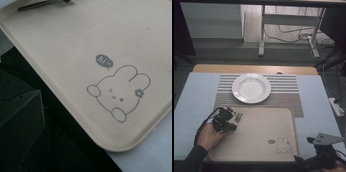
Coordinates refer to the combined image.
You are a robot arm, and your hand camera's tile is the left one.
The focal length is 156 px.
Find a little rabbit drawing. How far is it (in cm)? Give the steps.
Position in the image: (119, 93)
Edge pixels: (103, 107), (137, 73)
Size in the image = sqrt((137 - 103)^2 + (107 - 73)^2) = 48 px
Actual size ≈ 6.5 cm
Depth = focal length * actual size / size in the image = 156 * 6.5 / 48 = 21.1 cm
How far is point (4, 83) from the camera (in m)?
0.246
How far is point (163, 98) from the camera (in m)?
0.189
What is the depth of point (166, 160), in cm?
15.6
